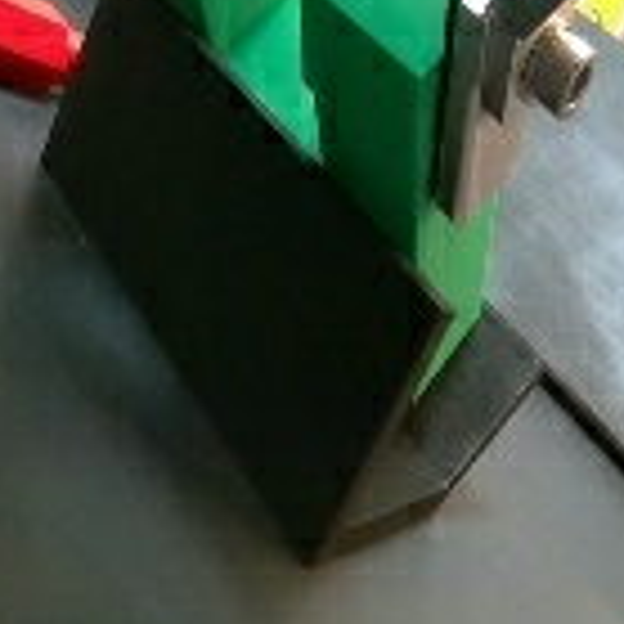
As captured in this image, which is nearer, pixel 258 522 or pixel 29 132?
pixel 258 522

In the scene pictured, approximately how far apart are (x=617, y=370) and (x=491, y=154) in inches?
9.86

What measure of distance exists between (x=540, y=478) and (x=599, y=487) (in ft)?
0.160

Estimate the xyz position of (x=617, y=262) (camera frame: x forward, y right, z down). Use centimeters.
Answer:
(37.1, 16.6, -2.0)

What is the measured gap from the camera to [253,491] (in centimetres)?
15.2

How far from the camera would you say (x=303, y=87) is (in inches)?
6.98

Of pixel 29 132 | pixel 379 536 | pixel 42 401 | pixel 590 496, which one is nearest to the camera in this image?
pixel 42 401

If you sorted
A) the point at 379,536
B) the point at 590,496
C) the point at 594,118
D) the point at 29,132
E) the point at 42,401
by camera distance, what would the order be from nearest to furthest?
the point at 42,401, the point at 379,536, the point at 29,132, the point at 590,496, the point at 594,118

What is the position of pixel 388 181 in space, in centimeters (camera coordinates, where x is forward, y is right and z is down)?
(13.7, 1.5, -1.9)

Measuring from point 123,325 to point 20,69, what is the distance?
9.1 cm

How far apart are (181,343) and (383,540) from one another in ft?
0.192

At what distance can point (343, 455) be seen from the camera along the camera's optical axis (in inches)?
5.53

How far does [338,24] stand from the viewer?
124 mm

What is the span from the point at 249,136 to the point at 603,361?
25.3 cm

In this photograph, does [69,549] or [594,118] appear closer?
[69,549]

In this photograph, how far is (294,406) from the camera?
0.484ft

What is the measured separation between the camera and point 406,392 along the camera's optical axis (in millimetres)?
135

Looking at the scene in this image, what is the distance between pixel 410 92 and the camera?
0.388 feet

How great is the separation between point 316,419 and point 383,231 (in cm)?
3.2

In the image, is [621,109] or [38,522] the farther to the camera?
[621,109]

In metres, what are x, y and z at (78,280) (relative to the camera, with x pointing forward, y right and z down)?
(0.169, -0.055, -0.006)

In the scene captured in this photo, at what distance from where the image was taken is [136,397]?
15.1 cm

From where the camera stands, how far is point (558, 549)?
221mm
